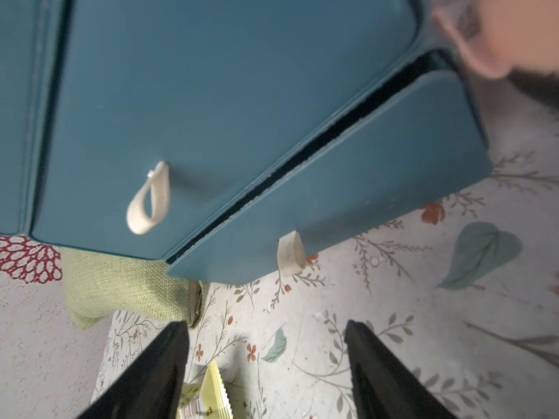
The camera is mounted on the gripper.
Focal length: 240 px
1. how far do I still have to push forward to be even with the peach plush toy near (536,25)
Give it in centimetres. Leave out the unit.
0.5
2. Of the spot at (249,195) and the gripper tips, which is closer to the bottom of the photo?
the gripper tips
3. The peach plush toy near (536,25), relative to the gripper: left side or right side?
right
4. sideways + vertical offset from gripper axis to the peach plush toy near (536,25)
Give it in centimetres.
6.3 to the right, 9.7 up
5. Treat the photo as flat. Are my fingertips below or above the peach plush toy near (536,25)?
below
